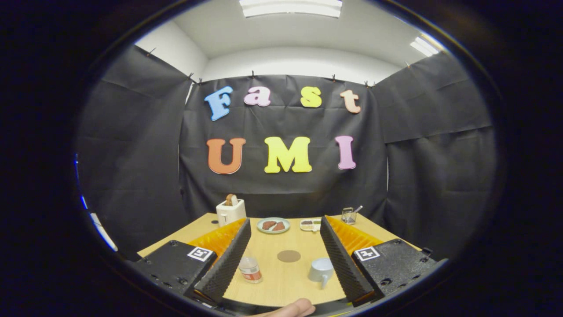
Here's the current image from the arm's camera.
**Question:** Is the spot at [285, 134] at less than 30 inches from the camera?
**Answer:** No.

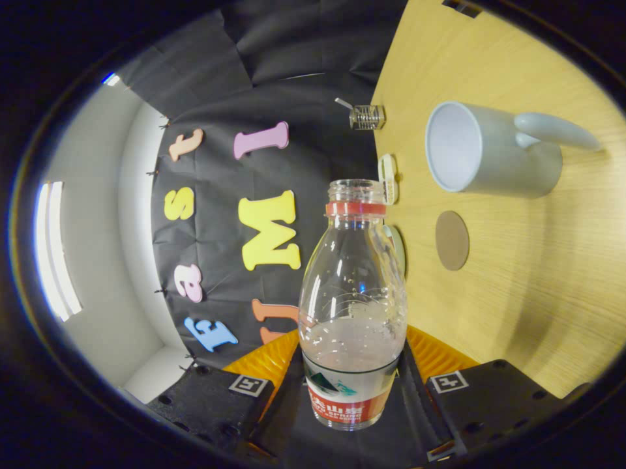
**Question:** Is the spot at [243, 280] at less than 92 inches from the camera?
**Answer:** Yes.

